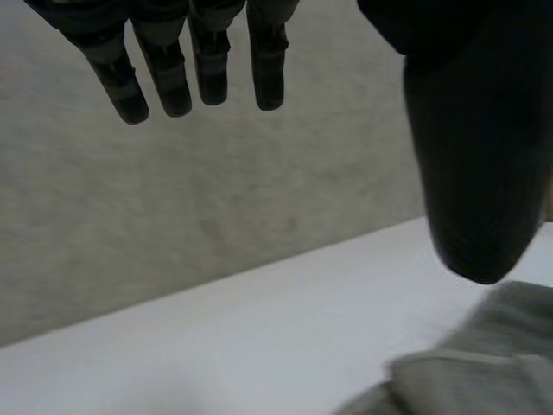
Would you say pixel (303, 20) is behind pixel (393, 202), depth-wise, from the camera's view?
nope
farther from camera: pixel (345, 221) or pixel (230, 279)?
Comparing pixel (230, 279) and pixel (345, 221), the more distant object is pixel (345, 221).
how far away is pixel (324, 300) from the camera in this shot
The distance from the camera to pixel (324, 300) is 53.2 cm.
